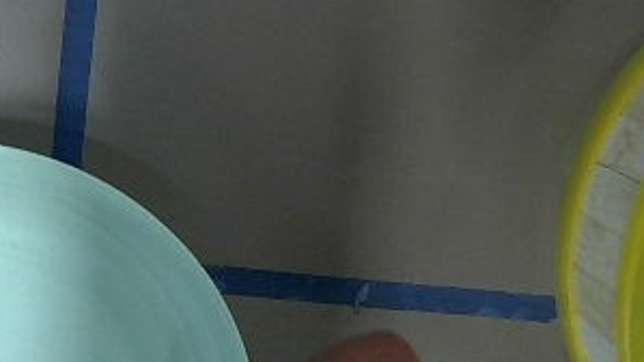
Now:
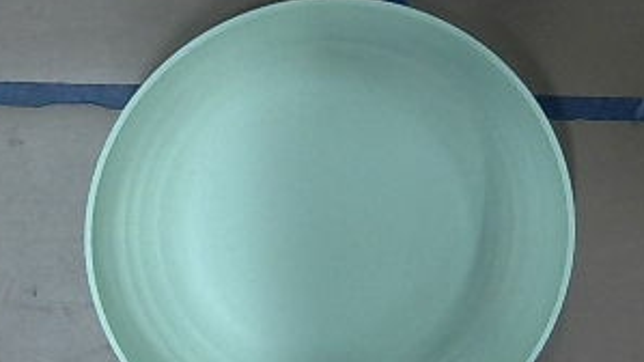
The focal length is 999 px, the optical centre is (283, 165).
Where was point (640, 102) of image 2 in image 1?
[363, 285]
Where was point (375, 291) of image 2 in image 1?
out of view
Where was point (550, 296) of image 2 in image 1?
out of view
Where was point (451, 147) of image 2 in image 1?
[125, 325]
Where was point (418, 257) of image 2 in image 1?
out of view
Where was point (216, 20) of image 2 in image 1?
out of view
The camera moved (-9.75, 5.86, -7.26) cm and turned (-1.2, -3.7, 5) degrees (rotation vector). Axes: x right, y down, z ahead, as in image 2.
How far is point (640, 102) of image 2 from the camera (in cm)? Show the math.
Same point in image 1: (363, 285)
Lens distortion: small
Corrected for the turn = (363, 285) rotated by (1.2, 3.7, -5) degrees = (437, 254)
Parallax in x = 437 - 640 = -203 px
Pixels from centre = 437 - 283 = 154 px
Depth = (focal length · move right - pixels from centre · move ahead) / parallax = (999 · (-9.75) - 154 · (-7.26)) / (-203) = (-9740.25 - (-1118.04)) / (-203) = -8622.21 / (-203) = 42.5 cm
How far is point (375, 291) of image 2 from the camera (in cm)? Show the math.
Same point in image 1: out of view, so can't triangulate
Depth by eye ≈ 43.1 cm
